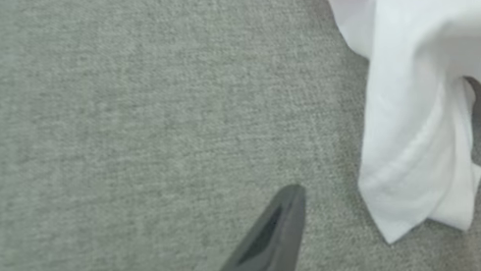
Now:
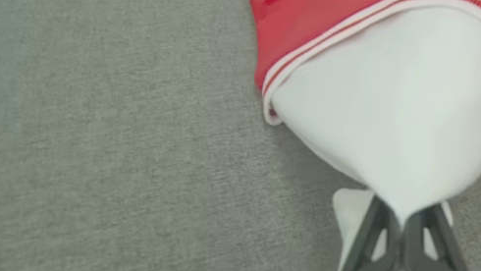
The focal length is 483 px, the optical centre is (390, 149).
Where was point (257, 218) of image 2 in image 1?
out of view
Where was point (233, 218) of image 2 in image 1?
out of view
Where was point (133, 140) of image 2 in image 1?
out of view
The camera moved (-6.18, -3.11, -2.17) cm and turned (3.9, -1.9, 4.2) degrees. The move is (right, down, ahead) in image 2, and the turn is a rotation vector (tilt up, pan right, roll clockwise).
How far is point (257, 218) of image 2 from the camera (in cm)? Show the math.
In image 1: out of view, so can't triangulate
Estimated depth ≈ 15.4 cm
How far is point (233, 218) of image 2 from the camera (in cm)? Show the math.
In image 1: out of view, so can't triangulate
Estimated depth ≈ 15.3 cm
